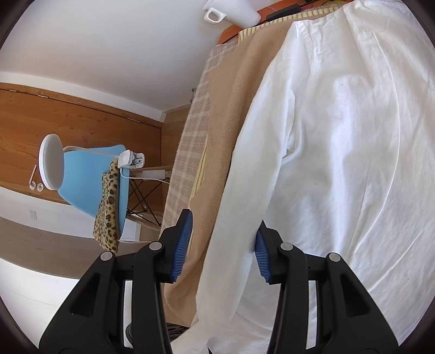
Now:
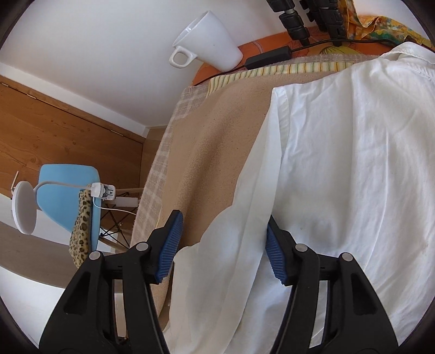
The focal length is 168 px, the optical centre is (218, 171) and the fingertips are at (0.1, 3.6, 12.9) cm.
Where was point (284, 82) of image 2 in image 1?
[300, 22]
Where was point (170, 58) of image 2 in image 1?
[205, 16]
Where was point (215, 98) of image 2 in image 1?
[248, 40]
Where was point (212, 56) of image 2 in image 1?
[238, 16]
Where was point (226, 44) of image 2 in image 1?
[248, 7]
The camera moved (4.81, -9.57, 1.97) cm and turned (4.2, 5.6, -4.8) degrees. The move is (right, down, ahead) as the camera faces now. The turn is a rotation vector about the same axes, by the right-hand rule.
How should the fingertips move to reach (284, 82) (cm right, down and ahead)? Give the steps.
Match in image 1: (300, 22)
Lens distortion: too large to triangulate
Depth by eye ≈ 14.6 cm
Right of the camera ≈ 6.8 cm
Down from the camera ≈ -9.2 cm
From the fingertips = (right, down, depth) - fingertips = (6.8, -9.2, 14.6) - (0.1, 3.6, 12.9) = (6.7, -12.8, 1.7) cm
Between the fingers? no
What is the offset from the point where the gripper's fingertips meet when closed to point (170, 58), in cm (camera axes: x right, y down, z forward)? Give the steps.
Match in image 1: (205, 16)
Lens distortion: too large to triangulate
Depth by eye ≈ 19.7 cm
Right of the camera ≈ -7.0 cm
Down from the camera ≈ -16.6 cm
From the fingertips = (right, down, depth) - fingertips = (-7.0, -16.6, 19.7) - (0.1, 3.6, 12.9) = (-7.1, -20.2, 6.8) cm
Between the fingers? no
